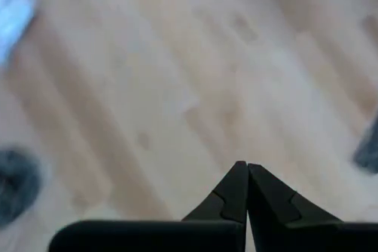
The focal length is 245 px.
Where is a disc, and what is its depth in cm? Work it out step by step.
Position in the image: (10, 184)
Endpoints: (11, 147), (11, 221)
Apparent span = 221 − 147 = 74 px
Actual span ≈ 8.2 cm
Depth = focal length × actual span / apparent span = 245 × 8.2 / 74 = 27.1 cm
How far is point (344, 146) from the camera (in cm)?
24.5
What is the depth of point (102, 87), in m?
0.27
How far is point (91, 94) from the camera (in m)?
0.27
